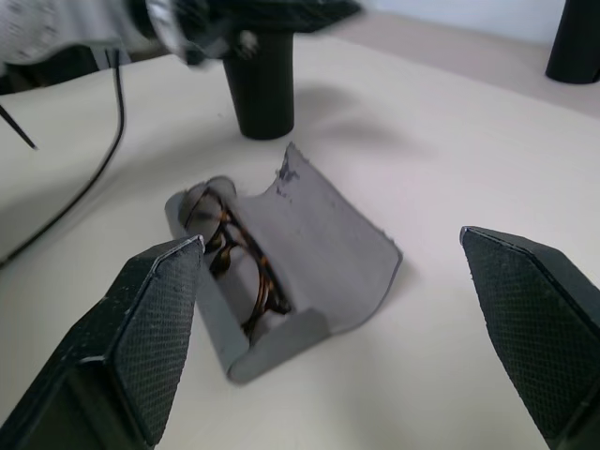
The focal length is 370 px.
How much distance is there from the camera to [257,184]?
314mm

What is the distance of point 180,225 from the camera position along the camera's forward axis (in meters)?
0.265

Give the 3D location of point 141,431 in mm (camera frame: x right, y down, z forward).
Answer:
(-26, 36, 63)

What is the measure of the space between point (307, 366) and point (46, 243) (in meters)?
0.222

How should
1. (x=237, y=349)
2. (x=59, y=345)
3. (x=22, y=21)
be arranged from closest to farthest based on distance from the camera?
(x=59, y=345) < (x=237, y=349) < (x=22, y=21)

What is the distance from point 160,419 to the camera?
7.0 cm

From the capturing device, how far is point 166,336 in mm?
73

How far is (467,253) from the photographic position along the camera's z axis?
3.86 inches

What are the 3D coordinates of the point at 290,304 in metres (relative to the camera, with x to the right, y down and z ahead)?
(-0.003, 0.047, 0.219)

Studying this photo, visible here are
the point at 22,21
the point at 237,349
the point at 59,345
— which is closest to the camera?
the point at 59,345

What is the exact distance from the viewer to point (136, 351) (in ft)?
0.205

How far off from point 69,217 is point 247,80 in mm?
194

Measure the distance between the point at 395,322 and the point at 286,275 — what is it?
76mm

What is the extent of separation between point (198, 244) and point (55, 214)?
26.8cm

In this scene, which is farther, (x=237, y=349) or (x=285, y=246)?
(x=285, y=246)

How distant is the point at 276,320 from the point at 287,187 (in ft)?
0.385

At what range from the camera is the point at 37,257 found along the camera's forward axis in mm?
265

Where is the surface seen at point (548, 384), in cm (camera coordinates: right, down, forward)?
(4.6, 2.9, 6.6)

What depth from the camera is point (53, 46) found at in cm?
25.2

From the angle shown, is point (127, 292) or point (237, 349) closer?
point (127, 292)

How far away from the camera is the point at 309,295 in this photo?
22.3 centimetres

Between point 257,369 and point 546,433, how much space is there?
0.136 metres
